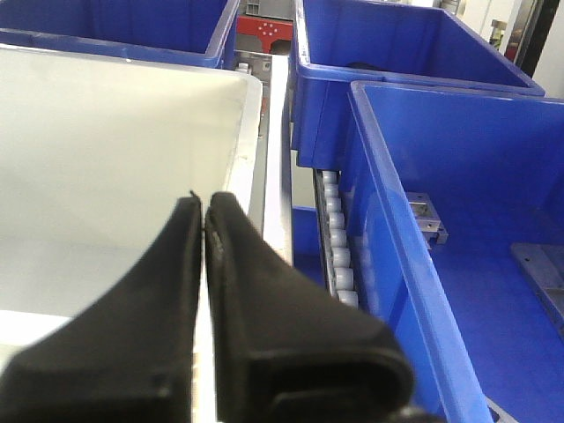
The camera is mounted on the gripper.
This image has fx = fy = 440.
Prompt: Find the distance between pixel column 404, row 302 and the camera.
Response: The depth is 300 mm.

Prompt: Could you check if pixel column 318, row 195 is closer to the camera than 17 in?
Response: No

